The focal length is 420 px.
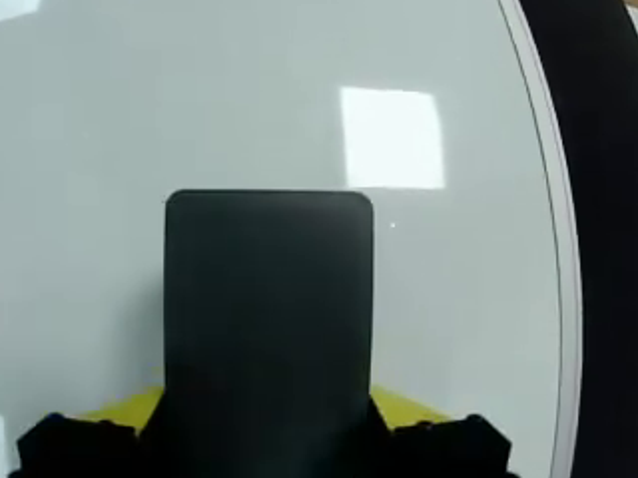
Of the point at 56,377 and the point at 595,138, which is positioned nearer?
the point at 56,377

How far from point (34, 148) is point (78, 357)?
0.098 metres

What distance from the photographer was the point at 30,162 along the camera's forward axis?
0.510 feet

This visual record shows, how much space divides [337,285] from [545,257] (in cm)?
15.1

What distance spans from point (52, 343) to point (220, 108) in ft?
0.417

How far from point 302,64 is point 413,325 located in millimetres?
127

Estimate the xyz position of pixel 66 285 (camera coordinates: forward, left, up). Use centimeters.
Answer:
(15.4, 10.6, -2.0)

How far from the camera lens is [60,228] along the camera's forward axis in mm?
156

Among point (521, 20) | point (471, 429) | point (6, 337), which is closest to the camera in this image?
point (471, 429)

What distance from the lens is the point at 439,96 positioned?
192 mm

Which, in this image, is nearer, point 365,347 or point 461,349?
point 365,347

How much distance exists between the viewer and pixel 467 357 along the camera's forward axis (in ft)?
0.593

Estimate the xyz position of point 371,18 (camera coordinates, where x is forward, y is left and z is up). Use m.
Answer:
(0.192, -0.030, 0.111)

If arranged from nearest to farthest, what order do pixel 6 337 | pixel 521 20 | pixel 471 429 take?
pixel 471 429
pixel 6 337
pixel 521 20

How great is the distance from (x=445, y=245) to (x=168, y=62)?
0.151 meters

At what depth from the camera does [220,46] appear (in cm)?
17.6

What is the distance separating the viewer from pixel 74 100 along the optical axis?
0.532ft

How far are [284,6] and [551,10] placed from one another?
182 millimetres

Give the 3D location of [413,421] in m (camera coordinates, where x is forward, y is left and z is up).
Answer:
(0.089, -0.023, -0.041)

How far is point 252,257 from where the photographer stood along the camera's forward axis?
0.092 m

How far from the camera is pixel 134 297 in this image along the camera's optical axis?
0.159 meters

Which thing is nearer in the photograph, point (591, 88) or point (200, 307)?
point (200, 307)

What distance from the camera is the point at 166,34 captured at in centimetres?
17.3
